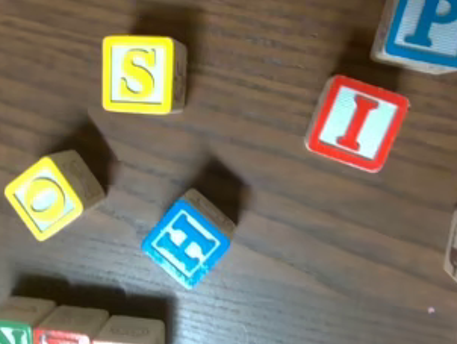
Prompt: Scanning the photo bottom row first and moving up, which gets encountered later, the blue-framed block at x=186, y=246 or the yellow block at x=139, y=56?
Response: The yellow block

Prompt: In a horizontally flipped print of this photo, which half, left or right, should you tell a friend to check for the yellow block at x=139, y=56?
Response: Right

